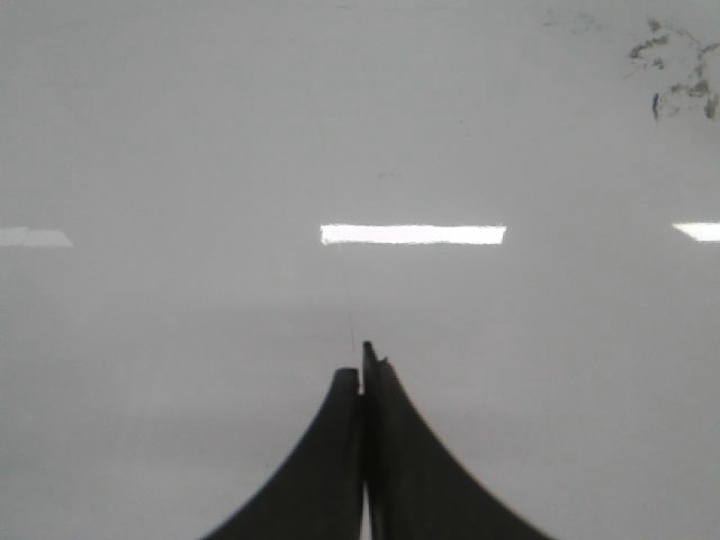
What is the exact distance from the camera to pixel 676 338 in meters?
0.295

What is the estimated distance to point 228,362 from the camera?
0.988 ft

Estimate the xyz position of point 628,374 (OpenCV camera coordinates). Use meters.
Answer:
(0.142, 0.061, 0.293)

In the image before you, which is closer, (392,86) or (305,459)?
(305,459)

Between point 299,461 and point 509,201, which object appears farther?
point 509,201

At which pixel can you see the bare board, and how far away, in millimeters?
(170,135), 316 millimeters

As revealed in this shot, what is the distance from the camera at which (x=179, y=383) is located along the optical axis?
30.3cm

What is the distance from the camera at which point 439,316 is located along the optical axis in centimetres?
29.8

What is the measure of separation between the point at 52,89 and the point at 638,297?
349 mm

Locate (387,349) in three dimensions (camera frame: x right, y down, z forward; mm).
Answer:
(17, 49, 296)

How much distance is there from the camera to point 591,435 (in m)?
0.290

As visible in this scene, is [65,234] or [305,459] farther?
[65,234]

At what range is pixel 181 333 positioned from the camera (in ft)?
1.004

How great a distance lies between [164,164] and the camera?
31.5 cm

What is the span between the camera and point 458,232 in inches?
11.99

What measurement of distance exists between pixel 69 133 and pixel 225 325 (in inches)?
5.68

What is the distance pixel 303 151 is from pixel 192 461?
0.178m

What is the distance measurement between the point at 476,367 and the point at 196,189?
0.597 ft
